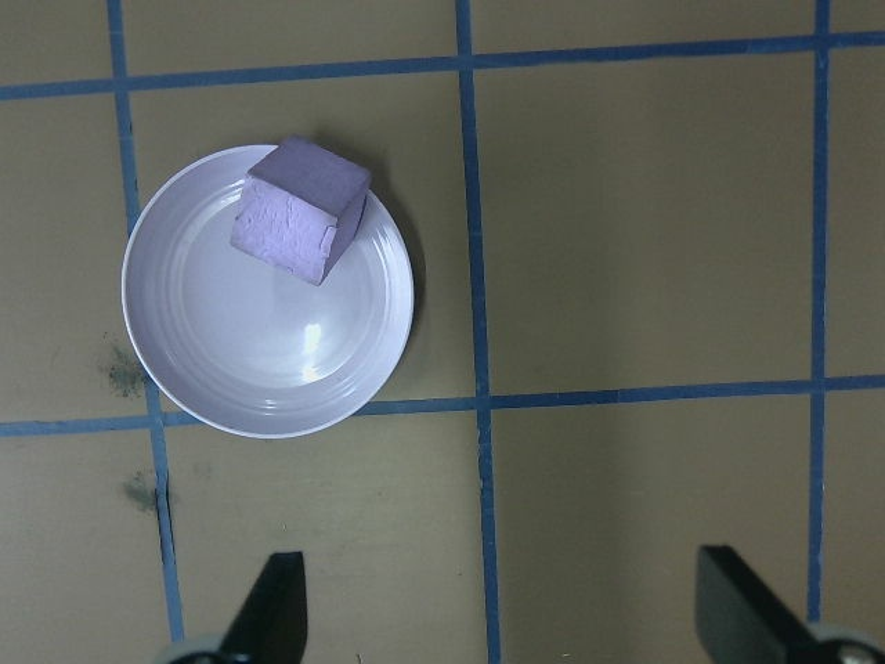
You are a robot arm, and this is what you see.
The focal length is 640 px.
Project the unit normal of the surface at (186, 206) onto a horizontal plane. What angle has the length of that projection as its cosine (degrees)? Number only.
53
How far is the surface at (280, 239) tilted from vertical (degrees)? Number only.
58
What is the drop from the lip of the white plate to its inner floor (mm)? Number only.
22
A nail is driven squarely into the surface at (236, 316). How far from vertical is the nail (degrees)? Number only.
2
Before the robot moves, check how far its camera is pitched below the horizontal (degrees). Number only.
83
